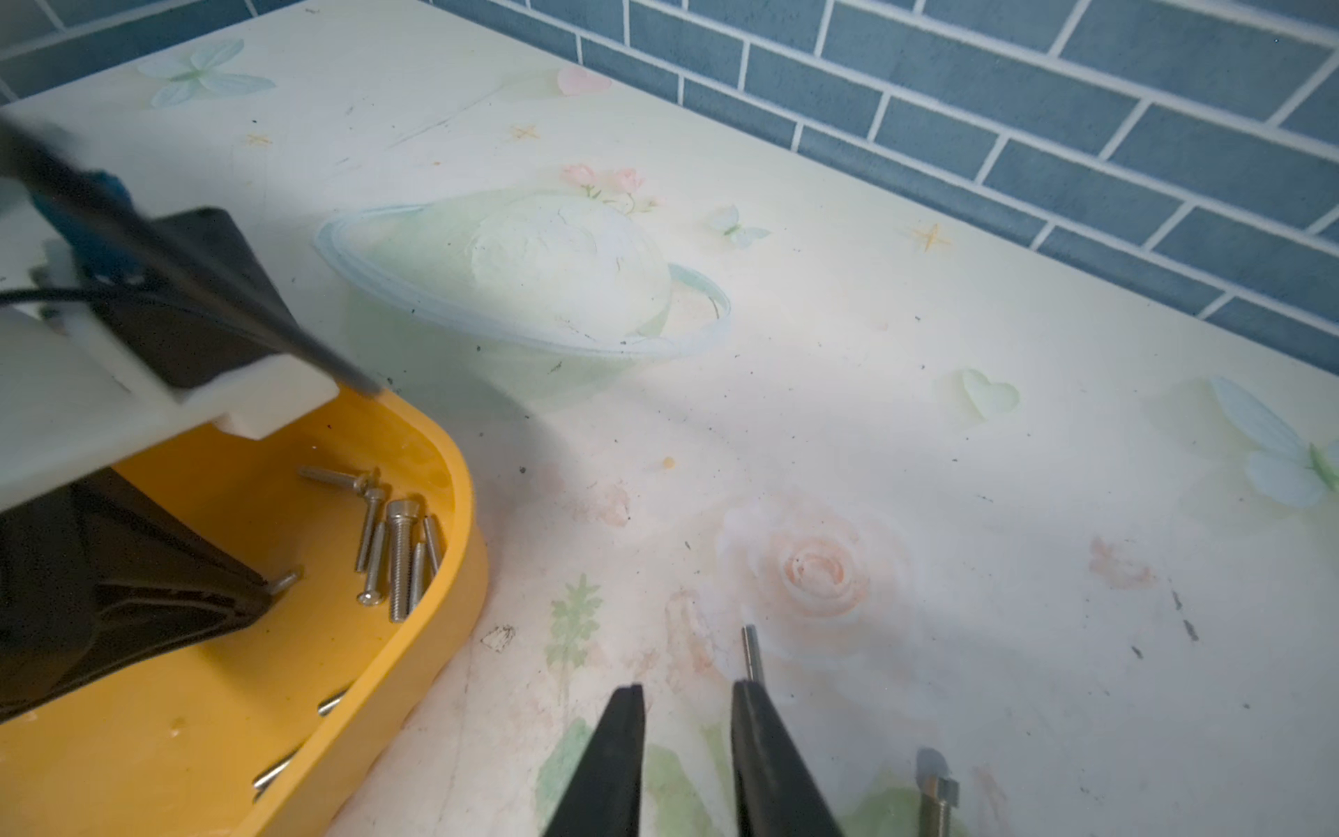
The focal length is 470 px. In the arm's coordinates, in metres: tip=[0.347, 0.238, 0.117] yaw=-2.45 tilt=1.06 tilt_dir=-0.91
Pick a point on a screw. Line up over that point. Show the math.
Screw: pixel (945, 805)
Where the gripper would land: (660, 734)
Gap right in the image ≈ 0.106 m
Gap up in the image ≈ -0.020 m
Image right, in the arm's axes = (cos(yaw), sin(yaw)) = (cos(-2.45), sin(-2.45)) = (-0.770, -0.638)
Image up, in the arm's axes = (-sin(yaw), cos(yaw)) = (0.638, -0.770)
Move = gap right · image right + gap up · image up = 0.106 · (-0.770, -0.638) + (-0.020) · (0.638, -0.770) = (-0.094, -0.052) m
New position = tip + move = (0.347, 0.238) + (-0.094, -0.052) = (0.253, 0.186) m
Distance to move = √((-0.094)² + (-0.052)²) = 0.107 m
Already lined up (within 0.02 m)? 0.107 ≥ 0.02, so no
